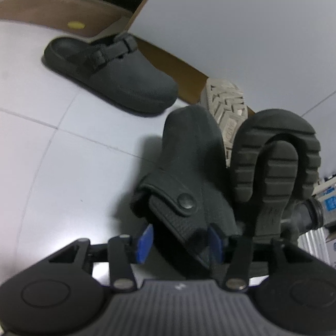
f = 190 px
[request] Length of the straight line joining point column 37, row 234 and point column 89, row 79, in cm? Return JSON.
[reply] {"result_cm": 25.0}
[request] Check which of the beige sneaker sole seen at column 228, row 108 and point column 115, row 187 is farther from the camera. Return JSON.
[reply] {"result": "beige sneaker sole seen at column 228, row 108"}
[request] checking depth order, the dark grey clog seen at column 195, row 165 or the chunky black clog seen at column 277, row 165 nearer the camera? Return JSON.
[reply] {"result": "chunky black clog"}
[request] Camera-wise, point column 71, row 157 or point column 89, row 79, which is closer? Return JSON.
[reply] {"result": "point column 71, row 157"}
